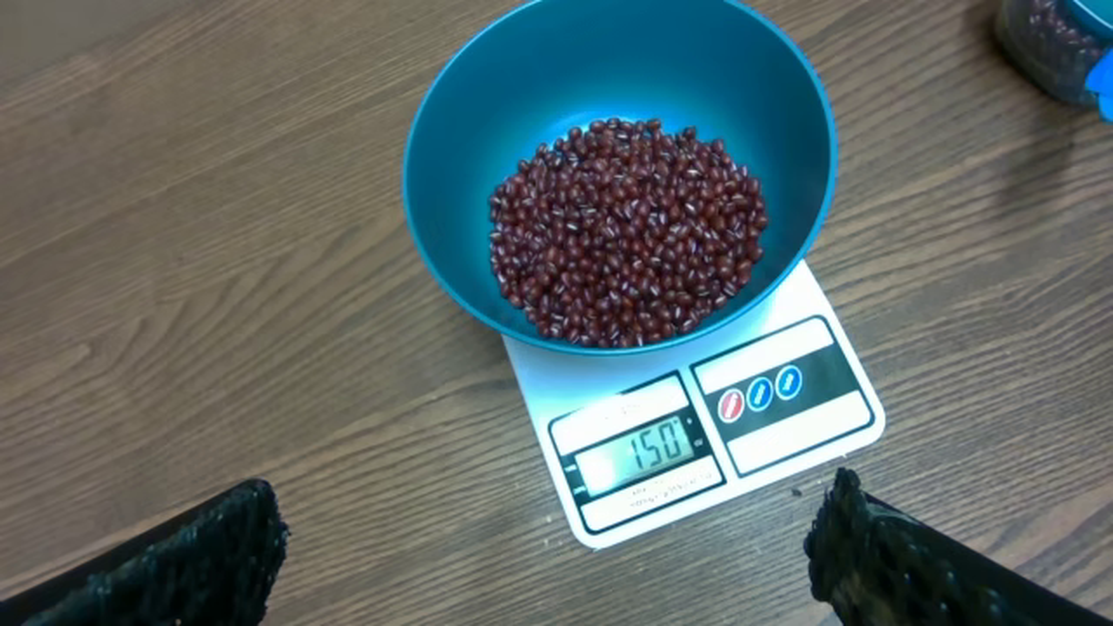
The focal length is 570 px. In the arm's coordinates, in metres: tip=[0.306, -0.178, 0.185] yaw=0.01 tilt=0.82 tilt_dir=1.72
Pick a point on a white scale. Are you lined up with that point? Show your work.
White scale: pixel (673, 426)
Going straight down, the gripper lands at: (609, 522)
Offset right in the picture ≈ 0.030 m
Offset up in the picture ≈ 0.042 m
Picture right, in the arm's axes = (cos(yaw), sin(yaw)) = (cos(0.01), sin(0.01)) = (1.000, 0.010)
Picture up, in the arm's axes = (-sin(yaw), cos(yaw)) = (-0.010, 1.000)
Move = offset right × picture right + offset up × picture up = 0.030 × (1.000, 0.010) + 0.042 × (-0.010, 1.000) = (0.030, 0.042) m
Goal = tip + move = (0.306, -0.178) + (0.030, 0.042) = (0.336, -0.136) m
Length of the move = √(0.030² + 0.042²) = 0.052 m
Lined up (within 0.02 m)? 0.052 ≥ 0.02, so no
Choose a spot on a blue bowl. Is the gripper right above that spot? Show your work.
Blue bowl: pixel (689, 61)
Going straight down, the gripper lands at: (609, 522)
Offset right in the picture ≈ 0.045 m
Offset up in the picture ≈ 0.202 m
Picture right, in the arm's axes = (cos(yaw), sin(yaw)) = (cos(0.01), sin(0.01)) = (1.000, 0.010)
Picture up, in the arm's axes = (-sin(yaw), cos(yaw)) = (-0.010, 1.000)
Move = offset right × picture right + offset up × picture up = 0.045 × (1.000, 0.010) + 0.202 × (-0.010, 1.000) = (0.043, 0.202) m
Goal = tip + move = (0.306, -0.178) + (0.043, 0.202) = (0.349, 0.024) m
Length of the move = √(0.043² + 0.202²) = 0.207 m
Lined up (within 0.02 m)? 0.207 ≥ 0.02, so no
